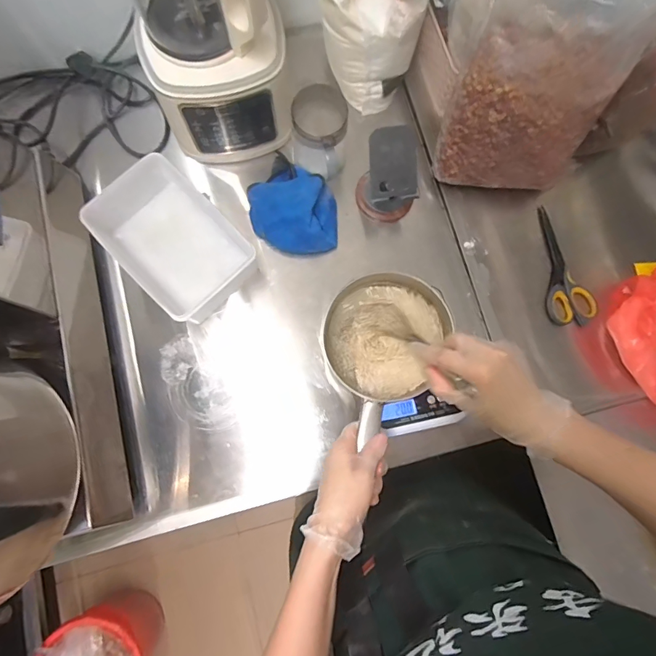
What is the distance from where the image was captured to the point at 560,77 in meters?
0.48

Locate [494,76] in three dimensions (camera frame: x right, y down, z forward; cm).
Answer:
(21.3, -32.2, 52.0)

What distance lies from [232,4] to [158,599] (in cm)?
149.7

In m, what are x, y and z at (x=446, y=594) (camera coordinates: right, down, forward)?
(0.112, 0.252, 0.384)

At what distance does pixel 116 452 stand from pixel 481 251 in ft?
2.03

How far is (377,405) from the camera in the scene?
0.48m

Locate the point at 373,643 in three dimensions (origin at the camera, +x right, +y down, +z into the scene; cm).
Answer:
(4.2, 29.3, 37.6)

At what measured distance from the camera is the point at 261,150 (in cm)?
63.9

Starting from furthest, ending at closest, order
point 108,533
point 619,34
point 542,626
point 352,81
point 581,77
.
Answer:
point 352,81 > point 108,533 > point 581,77 > point 619,34 > point 542,626

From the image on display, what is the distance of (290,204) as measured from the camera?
577 millimetres

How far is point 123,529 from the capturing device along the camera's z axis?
1.805ft

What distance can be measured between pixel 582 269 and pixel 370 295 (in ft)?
3.36

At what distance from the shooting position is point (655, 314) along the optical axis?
1.795 feet

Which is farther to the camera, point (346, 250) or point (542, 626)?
point (346, 250)

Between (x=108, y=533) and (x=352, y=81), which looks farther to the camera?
(x=352, y=81)

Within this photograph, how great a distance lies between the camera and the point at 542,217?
0.65 metres

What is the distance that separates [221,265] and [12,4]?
479 mm

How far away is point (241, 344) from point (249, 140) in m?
0.31

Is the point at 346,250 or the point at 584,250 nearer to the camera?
the point at 346,250

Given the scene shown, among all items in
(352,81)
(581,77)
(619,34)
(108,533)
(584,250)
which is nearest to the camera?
(619,34)

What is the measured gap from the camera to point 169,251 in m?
0.63

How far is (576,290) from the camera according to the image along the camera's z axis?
62.7cm

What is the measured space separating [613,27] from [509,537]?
55.3 cm
